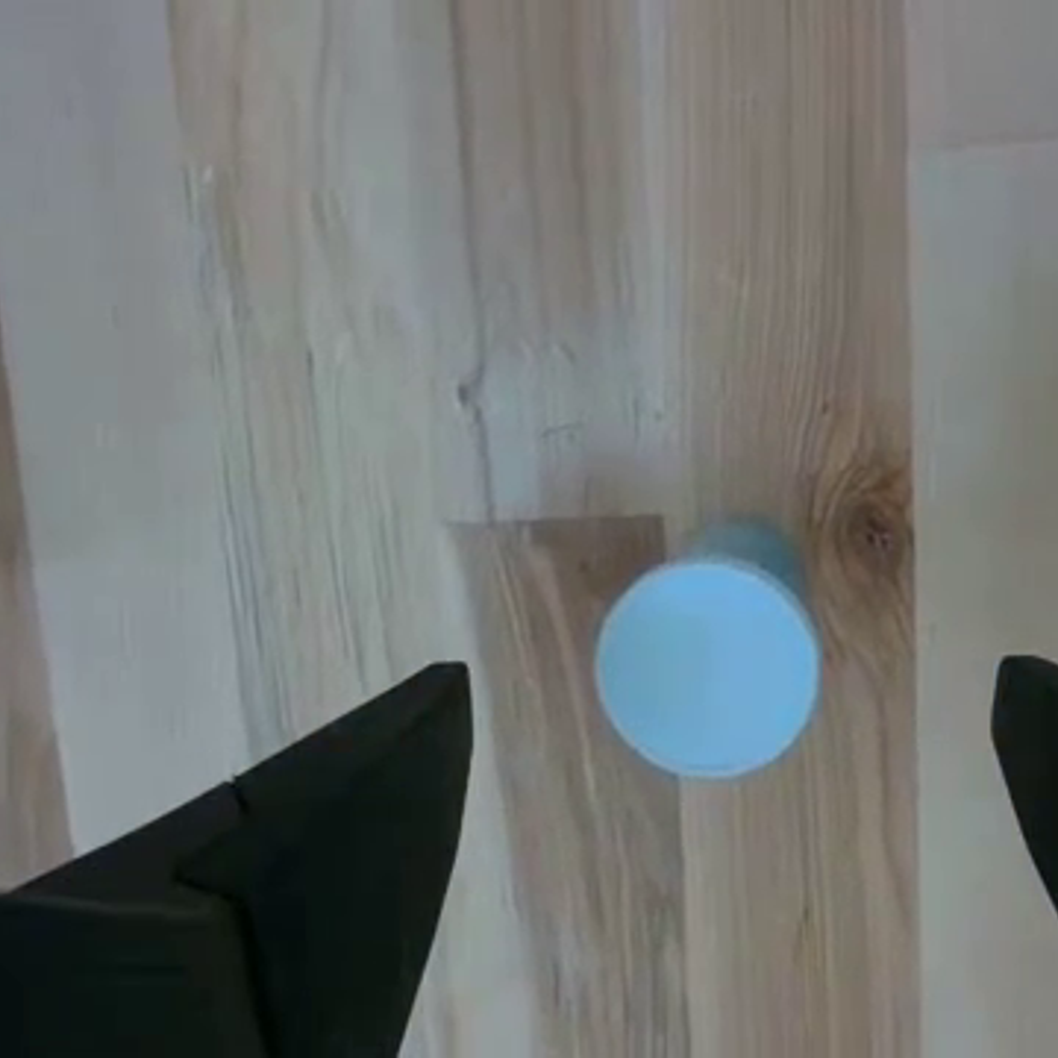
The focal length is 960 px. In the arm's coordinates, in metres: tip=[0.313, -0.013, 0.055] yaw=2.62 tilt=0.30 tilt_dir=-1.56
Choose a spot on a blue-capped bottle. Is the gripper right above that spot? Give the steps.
Blue-capped bottle: at (709, 668)
Where the gripper would land: (732, 702)
Offset right in the picture: about -0.003 m
Offset up in the picture: about 0.004 m
Picture right, in the arm's axes = (cos(yaw), sin(yaw)) = (cos(2.62), sin(2.62)) = (-0.867, 0.498)
Picture up, in the arm's axes = (-sin(yaw), cos(yaw)) = (-0.498, -0.867)
Move = offset right * picture right + offset up * picture up = -0.003 * (-0.867, 0.498) + 0.004 * (-0.498, -0.867) = (0.001, -0.005) m
Target = tip + move = (0.313, -0.013) + (0.001, -0.005) = (0.314, -0.018) m
Distance to move = sqrt(0.001^2 + (-0.005)^2) = 0.005 m
Lined up (within 0.02 m)? 0.005 < 0.02, so yes
